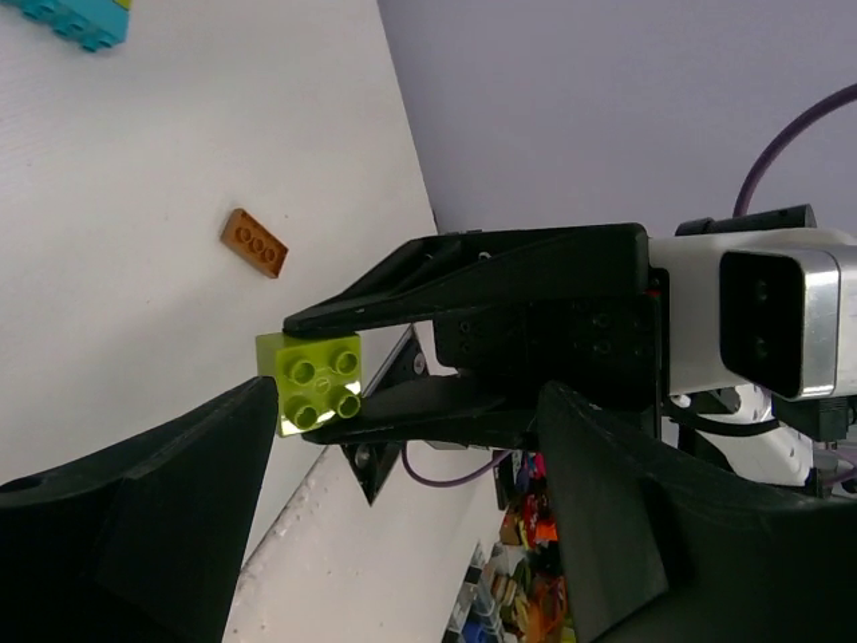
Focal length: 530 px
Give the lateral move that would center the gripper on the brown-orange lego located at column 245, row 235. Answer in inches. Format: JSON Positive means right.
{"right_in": -5.7}

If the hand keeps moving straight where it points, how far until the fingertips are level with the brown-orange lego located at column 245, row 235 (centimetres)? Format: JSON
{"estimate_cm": 25.6}

